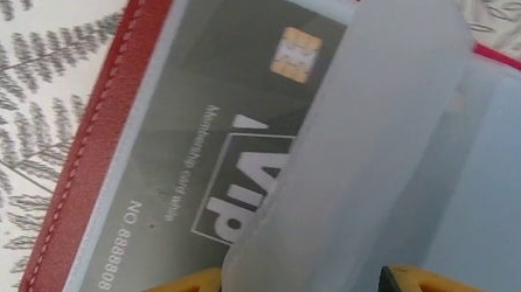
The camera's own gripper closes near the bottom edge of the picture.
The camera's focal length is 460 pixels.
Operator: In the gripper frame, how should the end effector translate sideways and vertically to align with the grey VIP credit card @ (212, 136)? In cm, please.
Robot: 2cm left; 2cm up
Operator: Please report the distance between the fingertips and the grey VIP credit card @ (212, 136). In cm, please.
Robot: 4cm
